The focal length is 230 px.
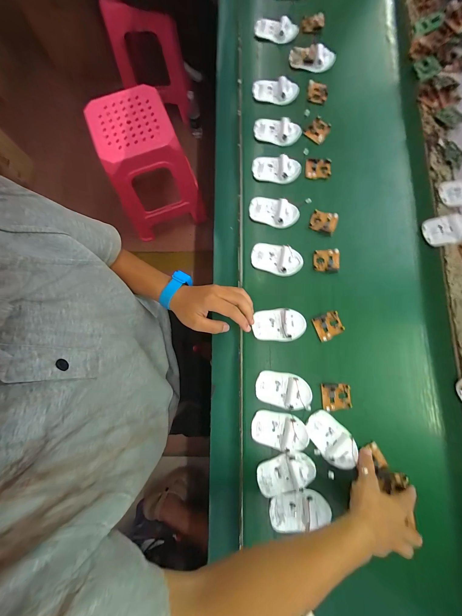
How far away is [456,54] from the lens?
547mm

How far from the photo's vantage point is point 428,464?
593 millimetres

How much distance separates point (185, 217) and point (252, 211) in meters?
0.870

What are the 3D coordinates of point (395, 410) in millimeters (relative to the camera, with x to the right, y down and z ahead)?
(475, 296, 672)

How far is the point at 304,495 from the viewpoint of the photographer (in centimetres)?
39.0

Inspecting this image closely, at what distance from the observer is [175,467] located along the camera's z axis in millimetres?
1078

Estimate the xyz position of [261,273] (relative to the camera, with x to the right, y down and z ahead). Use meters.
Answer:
(0.092, -0.102, 0.698)

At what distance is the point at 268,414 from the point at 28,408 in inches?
13.50

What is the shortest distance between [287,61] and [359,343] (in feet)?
2.613

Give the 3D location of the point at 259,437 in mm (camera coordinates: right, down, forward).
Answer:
(51, 227, 410)

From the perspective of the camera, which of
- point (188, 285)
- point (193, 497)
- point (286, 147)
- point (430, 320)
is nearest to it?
point (188, 285)

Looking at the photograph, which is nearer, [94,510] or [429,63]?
[94,510]

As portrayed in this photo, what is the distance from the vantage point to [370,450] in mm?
397

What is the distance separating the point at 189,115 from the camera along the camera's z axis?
135.5 centimetres

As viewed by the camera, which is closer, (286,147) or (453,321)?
(453,321)

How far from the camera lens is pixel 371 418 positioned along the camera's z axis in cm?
70.8

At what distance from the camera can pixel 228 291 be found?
37.1cm

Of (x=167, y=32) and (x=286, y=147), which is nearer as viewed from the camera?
(x=286, y=147)

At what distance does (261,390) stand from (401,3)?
1.024 meters

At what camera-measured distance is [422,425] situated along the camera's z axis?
0.619 metres

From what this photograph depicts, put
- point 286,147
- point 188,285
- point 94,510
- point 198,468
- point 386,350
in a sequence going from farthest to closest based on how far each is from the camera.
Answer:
point 198,468
point 386,350
point 286,147
point 188,285
point 94,510

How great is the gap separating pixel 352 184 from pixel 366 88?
268mm

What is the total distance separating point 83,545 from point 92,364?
0.522 ft
